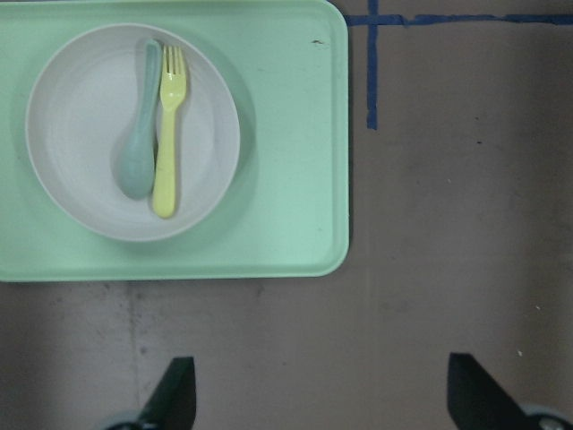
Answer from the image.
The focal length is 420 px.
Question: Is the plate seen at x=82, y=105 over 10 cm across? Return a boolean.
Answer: True

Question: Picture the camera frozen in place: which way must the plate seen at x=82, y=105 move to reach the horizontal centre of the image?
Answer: Right

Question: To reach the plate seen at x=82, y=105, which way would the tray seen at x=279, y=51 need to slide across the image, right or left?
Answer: Left

